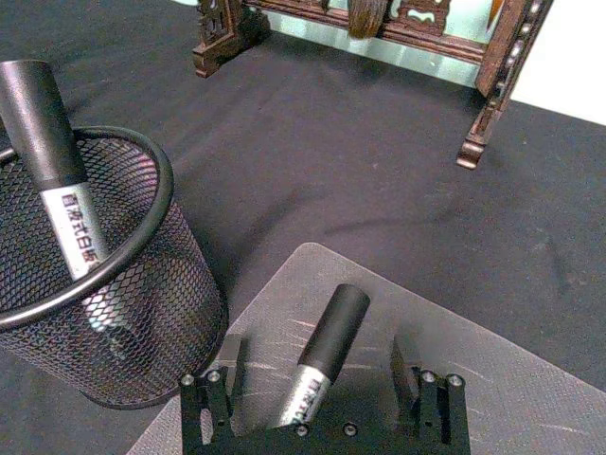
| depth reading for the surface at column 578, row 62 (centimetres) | 26.5 |
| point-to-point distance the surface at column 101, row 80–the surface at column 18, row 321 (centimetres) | 33.1 |
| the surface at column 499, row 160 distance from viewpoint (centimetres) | 26.3 |
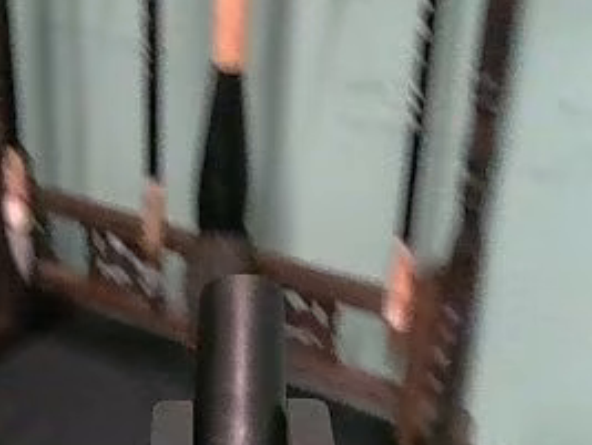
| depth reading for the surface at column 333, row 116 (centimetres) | 41.7 |
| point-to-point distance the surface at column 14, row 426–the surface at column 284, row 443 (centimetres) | 32.6 |
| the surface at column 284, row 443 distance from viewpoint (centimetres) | 15.6 |
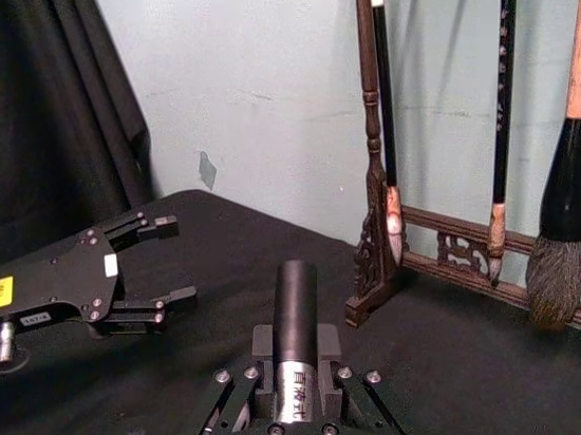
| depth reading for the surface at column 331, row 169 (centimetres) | 50.4 |
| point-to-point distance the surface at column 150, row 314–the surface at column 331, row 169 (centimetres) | 29.4 |
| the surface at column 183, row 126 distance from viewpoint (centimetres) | 74.7 |
